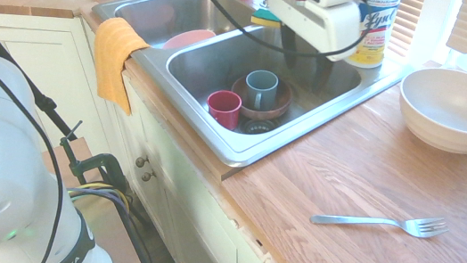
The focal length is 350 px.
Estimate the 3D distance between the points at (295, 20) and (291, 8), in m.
0.020
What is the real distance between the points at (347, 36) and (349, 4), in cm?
4.3
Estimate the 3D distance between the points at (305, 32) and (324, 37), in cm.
5.1
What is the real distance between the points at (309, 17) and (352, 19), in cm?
6.9
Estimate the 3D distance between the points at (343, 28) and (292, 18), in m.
0.114
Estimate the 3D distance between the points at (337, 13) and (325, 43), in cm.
5.1
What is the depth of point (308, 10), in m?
0.508
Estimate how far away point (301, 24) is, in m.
0.533
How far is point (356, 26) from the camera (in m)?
0.463
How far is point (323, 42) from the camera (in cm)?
49.3
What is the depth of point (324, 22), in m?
0.479
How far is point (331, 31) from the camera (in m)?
0.459
